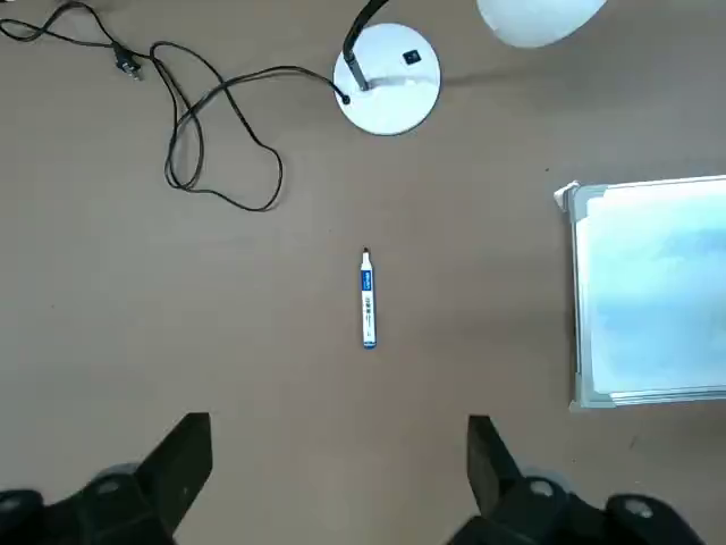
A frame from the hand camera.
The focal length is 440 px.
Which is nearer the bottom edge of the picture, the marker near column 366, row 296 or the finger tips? The finger tips are closer to the bottom edge than the marker near column 366, row 296.
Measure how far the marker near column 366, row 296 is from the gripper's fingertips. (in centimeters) Close to 44.4 centimeters.
